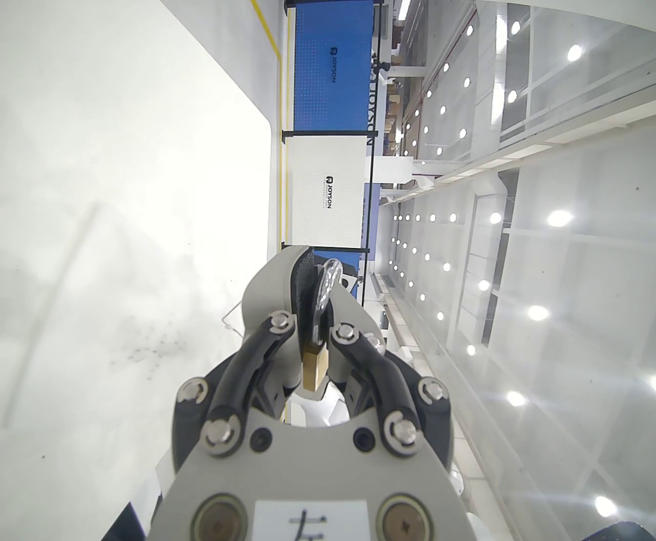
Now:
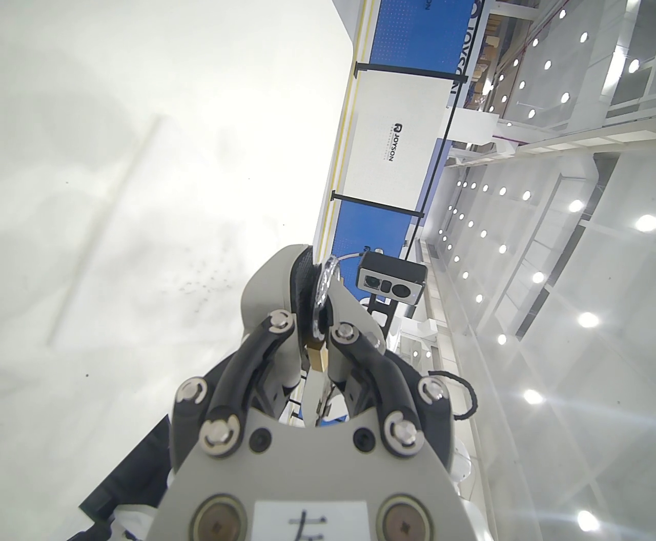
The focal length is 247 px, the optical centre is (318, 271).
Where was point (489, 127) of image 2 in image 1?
[407, 167]
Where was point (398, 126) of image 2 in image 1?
[330, 178]
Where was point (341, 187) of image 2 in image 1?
[289, 238]
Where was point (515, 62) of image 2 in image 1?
[417, 112]
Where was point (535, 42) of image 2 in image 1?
[429, 93]
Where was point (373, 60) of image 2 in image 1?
[297, 127]
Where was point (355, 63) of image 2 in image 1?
[282, 132]
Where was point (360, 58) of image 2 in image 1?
[285, 127]
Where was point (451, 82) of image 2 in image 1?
[365, 137]
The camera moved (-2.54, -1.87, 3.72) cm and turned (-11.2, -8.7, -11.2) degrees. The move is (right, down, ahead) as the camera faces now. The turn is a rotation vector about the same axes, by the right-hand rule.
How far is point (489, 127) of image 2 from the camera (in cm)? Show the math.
Same point in image 1: (407, 167)
Lens distortion: too large to triangulate
Estimated depth: about 475.5 cm
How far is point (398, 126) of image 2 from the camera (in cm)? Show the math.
Same point in image 1: (330, 178)
Lens distortion: small
Corrected for the turn = (330, 178) rotated by (11.2, 8.7, 11.2) degrees = (397, 123)
Disparity in y = 123 - 126 = -3 px, too small to triangulate
Estimated depth: about 274.2 cm
